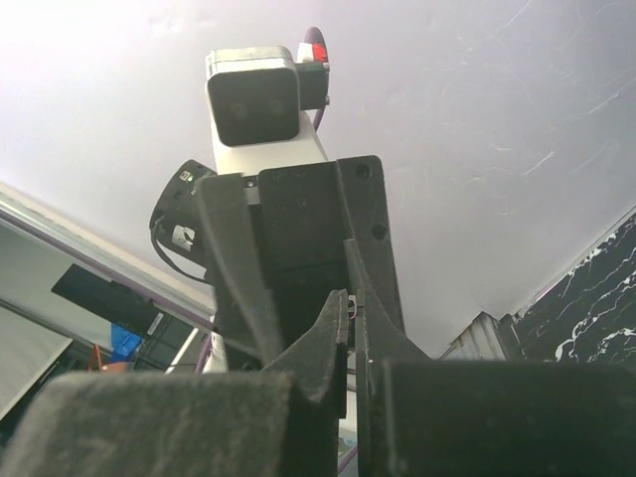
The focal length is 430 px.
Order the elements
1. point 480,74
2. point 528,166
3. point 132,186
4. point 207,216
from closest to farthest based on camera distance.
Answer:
point 207,216 → point 480,74 → point 528,166 → point 132,186

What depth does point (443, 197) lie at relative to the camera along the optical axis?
0.699 m

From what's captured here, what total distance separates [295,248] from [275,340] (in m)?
0.051

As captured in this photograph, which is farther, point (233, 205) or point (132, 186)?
point (132, 186)

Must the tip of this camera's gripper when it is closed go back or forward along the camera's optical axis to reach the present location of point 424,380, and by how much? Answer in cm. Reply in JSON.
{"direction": "back", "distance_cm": 11.6}

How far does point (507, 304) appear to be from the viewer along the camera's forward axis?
0.783 metres

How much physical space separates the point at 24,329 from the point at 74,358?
344mm

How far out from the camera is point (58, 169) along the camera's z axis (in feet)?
2.387

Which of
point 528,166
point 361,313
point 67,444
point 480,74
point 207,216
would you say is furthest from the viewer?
point 528,166

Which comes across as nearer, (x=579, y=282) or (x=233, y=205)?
(x=233, y=205)

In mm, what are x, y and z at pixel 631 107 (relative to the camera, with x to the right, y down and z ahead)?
(473, -198, 603)

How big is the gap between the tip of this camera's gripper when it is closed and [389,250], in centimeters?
4.8

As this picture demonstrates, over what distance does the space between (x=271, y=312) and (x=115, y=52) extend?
61.2cm

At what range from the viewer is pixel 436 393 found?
0.032 m

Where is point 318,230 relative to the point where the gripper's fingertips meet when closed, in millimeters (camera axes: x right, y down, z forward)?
(-6, -23, 50)

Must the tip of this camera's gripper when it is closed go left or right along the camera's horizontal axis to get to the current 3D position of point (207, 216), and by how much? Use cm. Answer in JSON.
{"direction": "left", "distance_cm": 5.5}

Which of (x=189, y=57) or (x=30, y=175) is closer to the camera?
(x=189, y=57)

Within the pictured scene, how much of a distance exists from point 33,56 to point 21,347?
2693 millimetres

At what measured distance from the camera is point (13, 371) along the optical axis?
266.5cm

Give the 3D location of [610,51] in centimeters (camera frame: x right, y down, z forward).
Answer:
(41.7, -26.8, 57.3)

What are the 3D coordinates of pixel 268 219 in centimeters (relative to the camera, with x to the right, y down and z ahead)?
(-2.2, -0.9, 19.9)

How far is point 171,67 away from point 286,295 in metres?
0.553

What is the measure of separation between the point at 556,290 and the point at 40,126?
2.790 ft

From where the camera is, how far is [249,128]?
220 millimetres

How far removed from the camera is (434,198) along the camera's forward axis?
27.57 inches

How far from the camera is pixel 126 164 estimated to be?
0.713 m

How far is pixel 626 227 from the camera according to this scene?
0.607 m
